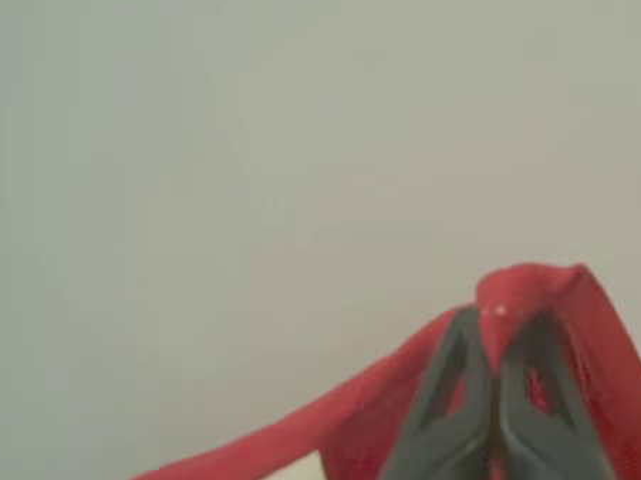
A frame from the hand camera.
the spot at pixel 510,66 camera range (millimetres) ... 375
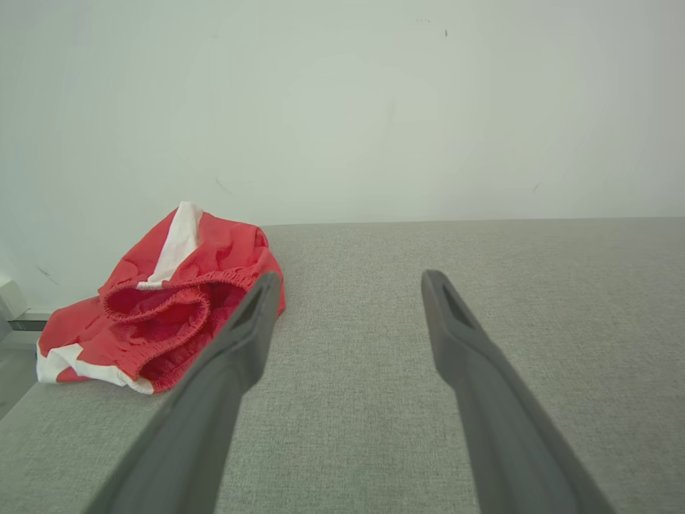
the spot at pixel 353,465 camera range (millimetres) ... 195
